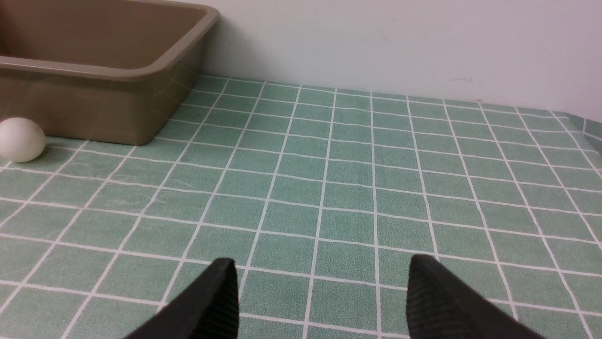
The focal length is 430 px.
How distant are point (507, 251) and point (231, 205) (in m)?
0.230

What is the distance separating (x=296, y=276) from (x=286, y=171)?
0.131m

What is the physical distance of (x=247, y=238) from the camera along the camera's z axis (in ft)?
1.093

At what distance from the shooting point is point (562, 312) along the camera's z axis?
30.0 centimetres

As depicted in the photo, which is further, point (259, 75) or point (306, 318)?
point (259, 75)

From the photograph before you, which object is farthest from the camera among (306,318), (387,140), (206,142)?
(387,140)

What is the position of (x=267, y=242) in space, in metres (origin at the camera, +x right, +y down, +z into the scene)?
(-0.033, 0.051, 0.331)

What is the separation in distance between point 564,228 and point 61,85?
18.10 inches

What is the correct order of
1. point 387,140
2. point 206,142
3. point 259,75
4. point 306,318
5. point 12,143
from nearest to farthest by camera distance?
point 306,318
point 12,143
point 206,142
point 387,140
point 259,75

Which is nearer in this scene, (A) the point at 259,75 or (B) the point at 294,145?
(B) the point at 294,145

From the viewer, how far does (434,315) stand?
3.80 inches

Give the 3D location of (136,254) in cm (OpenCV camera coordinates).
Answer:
(-12.6, 5.6, 31.1)

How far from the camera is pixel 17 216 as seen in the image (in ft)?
1.091

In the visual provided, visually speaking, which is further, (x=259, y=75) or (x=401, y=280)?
(x=259, y=75)

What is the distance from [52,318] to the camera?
0.866ft

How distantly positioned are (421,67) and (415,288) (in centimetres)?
49.1

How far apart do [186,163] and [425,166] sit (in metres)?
0.239

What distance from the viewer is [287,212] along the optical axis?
1.190ft

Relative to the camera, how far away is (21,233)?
31.9cm

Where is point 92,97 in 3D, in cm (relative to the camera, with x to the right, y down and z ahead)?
(-19.4, -7.1, 38.3)

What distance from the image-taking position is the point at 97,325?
0.263 meters

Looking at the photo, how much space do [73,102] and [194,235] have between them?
0.588ft

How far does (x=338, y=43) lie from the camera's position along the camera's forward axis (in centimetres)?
54.3
